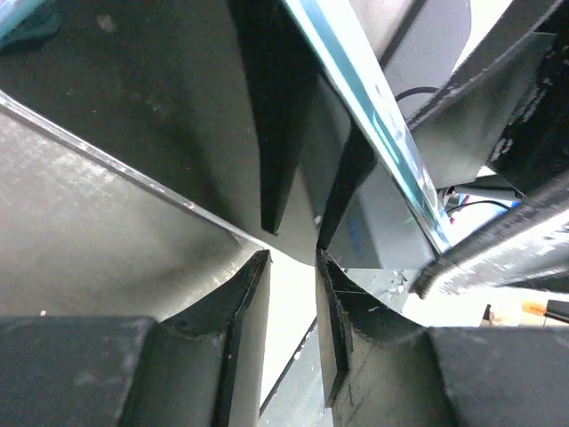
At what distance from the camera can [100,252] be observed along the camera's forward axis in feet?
0.346

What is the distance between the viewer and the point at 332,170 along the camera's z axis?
0.338 feet

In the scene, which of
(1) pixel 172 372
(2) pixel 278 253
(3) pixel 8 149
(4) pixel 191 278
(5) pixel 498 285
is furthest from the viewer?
(2) pixel 278 253

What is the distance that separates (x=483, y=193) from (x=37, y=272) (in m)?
0.317

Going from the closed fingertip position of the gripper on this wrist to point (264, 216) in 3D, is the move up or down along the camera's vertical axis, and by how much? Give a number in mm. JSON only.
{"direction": "up", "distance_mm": 18}

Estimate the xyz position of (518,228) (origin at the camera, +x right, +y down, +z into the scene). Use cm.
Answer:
(5.9, 0.4, 8.8)

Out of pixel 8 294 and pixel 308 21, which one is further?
pixel 8 294

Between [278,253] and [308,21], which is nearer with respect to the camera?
[308,21]

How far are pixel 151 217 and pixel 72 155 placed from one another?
3.1 centimetres

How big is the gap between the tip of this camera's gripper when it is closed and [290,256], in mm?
29

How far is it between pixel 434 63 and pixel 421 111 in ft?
0.544

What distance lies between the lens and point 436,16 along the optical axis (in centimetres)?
24.4

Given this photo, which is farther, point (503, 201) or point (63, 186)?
point (503, 201)

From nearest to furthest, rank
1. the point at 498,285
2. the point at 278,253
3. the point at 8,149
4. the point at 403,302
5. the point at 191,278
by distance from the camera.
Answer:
the point at 8,149 → the point at 498,285 → the point at 191,278 → the point at 278,253 → the point at 403,302

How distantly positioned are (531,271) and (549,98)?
0.071 meters

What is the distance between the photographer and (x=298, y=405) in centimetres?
21.4

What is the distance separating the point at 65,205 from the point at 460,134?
13.4 cm

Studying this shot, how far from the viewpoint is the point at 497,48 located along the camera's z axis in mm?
115

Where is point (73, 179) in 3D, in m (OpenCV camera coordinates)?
(-0.060, -0.010, 0.096)

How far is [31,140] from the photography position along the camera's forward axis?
0.087 meters

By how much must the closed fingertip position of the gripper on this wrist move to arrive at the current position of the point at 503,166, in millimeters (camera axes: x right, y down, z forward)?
(96, -40, 6)

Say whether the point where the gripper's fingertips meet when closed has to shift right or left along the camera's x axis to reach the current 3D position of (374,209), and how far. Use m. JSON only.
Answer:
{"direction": "right", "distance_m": 0.030}

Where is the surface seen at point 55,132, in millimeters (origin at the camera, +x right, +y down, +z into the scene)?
(-61, -21, 90)

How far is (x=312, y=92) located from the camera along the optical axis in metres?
0.076

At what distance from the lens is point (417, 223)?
129 mm

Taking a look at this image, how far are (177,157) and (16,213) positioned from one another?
0.153 feet

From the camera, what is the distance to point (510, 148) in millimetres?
149
